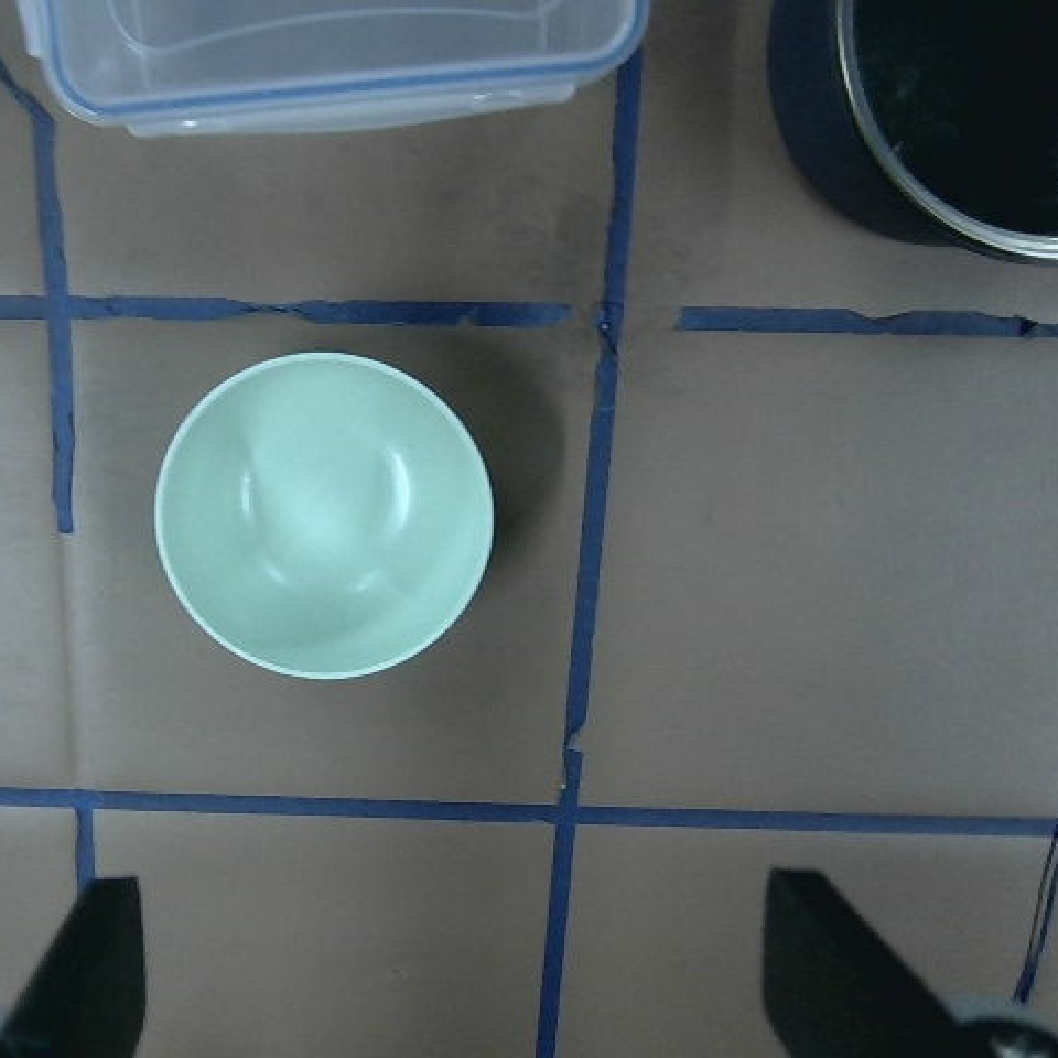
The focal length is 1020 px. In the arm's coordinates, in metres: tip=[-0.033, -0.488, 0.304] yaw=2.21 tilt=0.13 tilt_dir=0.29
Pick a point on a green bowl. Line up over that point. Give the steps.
Green bowl: at (327, 512)
Spot straight below the gripper: (431, 521)
Gap right in the picture ≈ -0.046 m
Gap up in the picture ≈ 0.002 m
Picture right, in the arm's axes = (cos(yaw), sin(yaw)) = (cos(2.21), sin(2.21)) = (-0.597, 0.803)
Picture up, in the arm's axes = (-sin(yaw), cos(yaw)) = (-0.803, -0.597)
Move = gap right · picture right + gap up · picture up = -0.046 · (-0.597, 0.803) + 0.002 · (-0.803, -0.597) = (0.026, -0.038) m
New position = tip + move = (-0.033, -0.488) + (0.026, -0.038) = (-0.007, -0.526) m
Distance to move = √(0.026² + (-0.038)²) = 0.046 m
Lined up to begin with (within 0.02 m)? 0.046 ≥ 0.02, so no
